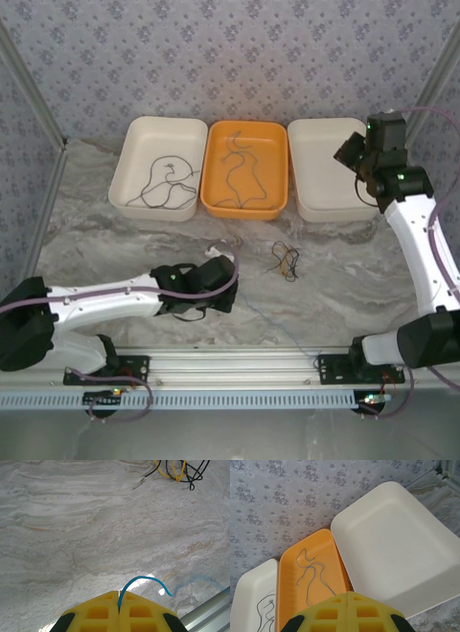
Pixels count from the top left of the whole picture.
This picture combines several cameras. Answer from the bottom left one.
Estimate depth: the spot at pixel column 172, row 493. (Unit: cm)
19.9 centimetres
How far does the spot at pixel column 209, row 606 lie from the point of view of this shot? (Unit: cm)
21.1 centimetres
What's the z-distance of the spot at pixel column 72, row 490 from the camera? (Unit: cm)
16.2 centimetres
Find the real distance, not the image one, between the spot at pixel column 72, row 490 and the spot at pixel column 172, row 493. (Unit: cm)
13.6 centimetres
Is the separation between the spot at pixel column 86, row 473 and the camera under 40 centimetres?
yes
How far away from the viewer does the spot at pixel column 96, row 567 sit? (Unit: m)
0.167 metres
